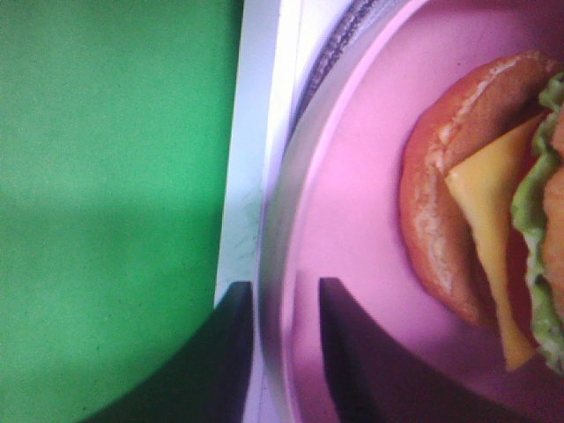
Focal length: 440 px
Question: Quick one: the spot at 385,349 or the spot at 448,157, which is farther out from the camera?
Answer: The spot at 448,157.

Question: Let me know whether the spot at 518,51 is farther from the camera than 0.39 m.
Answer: No.

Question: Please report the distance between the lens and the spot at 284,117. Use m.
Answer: Approximately 0.150 m.

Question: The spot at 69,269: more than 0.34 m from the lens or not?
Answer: No.

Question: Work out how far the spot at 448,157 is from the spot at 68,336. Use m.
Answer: Approximately 0.151 m.

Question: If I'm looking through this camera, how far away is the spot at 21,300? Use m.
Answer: Approximately 0.155 m.

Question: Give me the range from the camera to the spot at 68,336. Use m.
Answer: Approximately 0.164 m.

